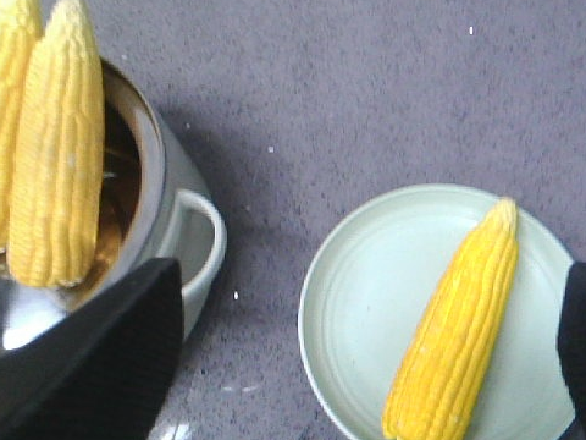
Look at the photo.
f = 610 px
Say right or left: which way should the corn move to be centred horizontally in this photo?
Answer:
Left.
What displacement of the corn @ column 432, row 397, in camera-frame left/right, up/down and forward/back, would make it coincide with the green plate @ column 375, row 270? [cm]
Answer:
3.4 cm left, then 5.8 cm up, then 8.2 cm forward.
